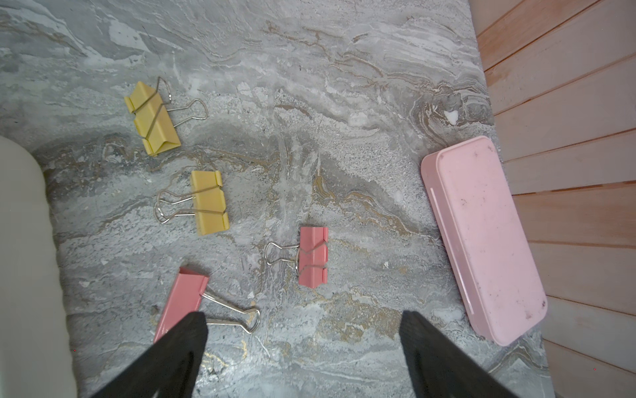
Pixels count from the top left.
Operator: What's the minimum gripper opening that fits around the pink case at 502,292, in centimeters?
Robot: 9.1cm.
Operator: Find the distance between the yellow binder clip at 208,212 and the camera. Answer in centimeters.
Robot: 18.8cm.
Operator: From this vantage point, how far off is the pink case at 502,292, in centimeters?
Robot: 23.9cm.
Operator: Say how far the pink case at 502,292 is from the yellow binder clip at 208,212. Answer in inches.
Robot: 12.2in.
